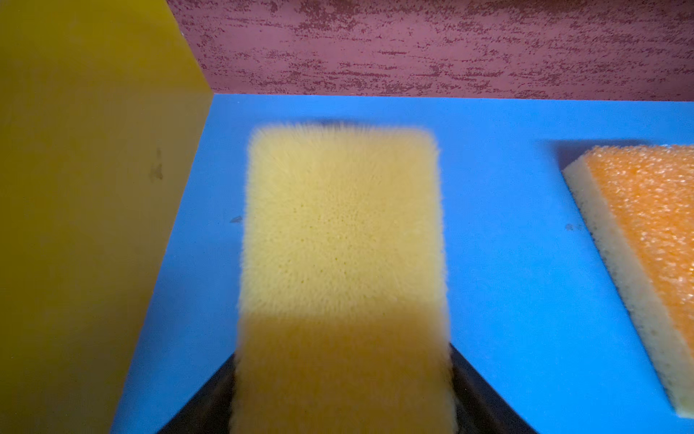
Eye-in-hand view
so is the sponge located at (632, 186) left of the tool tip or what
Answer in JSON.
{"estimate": false}
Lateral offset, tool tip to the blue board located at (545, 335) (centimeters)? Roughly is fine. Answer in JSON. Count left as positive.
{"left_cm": -9}
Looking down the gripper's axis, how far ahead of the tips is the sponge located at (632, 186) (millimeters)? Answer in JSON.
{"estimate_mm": 52}
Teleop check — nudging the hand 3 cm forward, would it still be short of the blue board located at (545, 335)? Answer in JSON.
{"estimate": false}
